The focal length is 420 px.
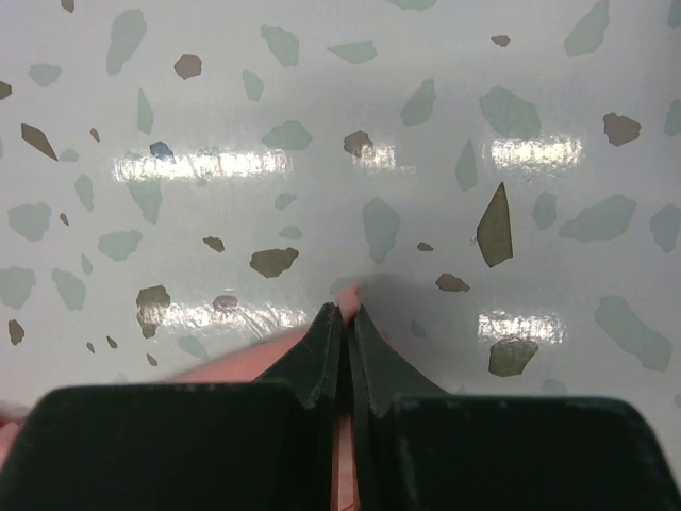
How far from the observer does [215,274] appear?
161 millimetres

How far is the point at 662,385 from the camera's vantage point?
139 mm

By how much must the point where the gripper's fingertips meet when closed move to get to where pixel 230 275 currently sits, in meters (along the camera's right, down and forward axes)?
(-0.044, -0.013, 0.011)

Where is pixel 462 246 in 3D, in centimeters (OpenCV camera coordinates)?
(3.8, -0.5, 14.1)

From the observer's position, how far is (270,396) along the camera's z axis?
34 millimetres

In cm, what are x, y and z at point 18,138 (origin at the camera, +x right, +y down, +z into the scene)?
(-13.0, -4.9, 16.3)

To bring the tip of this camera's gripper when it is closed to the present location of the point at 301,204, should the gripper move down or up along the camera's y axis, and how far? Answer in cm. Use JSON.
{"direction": "up", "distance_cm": 3.8}

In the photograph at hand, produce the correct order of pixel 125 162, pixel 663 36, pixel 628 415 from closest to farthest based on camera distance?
1. pixel 628 415
2. pixel 663 36
3. pixel 125 162

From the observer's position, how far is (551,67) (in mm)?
123

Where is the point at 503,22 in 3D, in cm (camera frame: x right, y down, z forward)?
(4.6, -7.0, 12.2)

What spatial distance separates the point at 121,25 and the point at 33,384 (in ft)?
0.538

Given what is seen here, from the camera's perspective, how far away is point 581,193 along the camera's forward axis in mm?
129

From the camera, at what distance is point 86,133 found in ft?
0.514

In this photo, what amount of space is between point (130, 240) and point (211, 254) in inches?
1.37

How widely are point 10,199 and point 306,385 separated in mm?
169

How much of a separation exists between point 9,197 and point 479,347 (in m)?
0.196

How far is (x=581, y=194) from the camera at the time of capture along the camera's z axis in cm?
12.9

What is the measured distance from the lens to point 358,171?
0.462 ft

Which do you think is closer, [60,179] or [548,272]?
[548,272]

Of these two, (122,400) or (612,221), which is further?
(612,221)

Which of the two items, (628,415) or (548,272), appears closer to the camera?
(628,415)

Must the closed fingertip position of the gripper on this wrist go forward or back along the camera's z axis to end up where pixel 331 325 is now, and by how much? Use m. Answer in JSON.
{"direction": "back", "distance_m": 0.032}

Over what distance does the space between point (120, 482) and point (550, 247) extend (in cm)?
13.5

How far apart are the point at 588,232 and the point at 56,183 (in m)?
0.196

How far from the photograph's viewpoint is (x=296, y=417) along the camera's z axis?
0.042 m

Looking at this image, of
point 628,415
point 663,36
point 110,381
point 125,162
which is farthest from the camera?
point 110,381

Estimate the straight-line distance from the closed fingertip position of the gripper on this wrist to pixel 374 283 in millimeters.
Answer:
14
